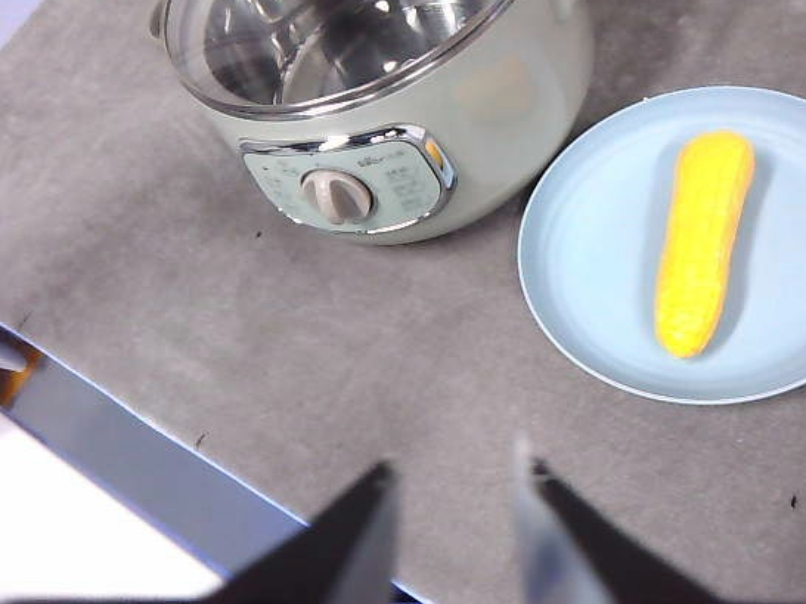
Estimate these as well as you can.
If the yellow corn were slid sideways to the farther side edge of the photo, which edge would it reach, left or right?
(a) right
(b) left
b
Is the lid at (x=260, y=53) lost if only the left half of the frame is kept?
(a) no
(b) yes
a
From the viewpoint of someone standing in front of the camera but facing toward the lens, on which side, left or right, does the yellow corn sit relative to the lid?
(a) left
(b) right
a
